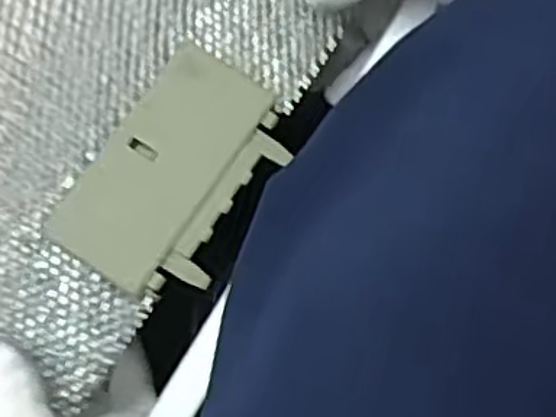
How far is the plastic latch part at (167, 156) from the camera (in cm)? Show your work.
Edge pixels: (250, 78), (103, 280)
Physical size ~ 8.9 cm
Apparent size = sqrt((250 - 103)**2 + (280 - 78)**2) = 250 px
Focal length ~ 840 px
Depth = focal length * physical size / apparent size = 840 * 8.9 / 250 = 29.9 cm
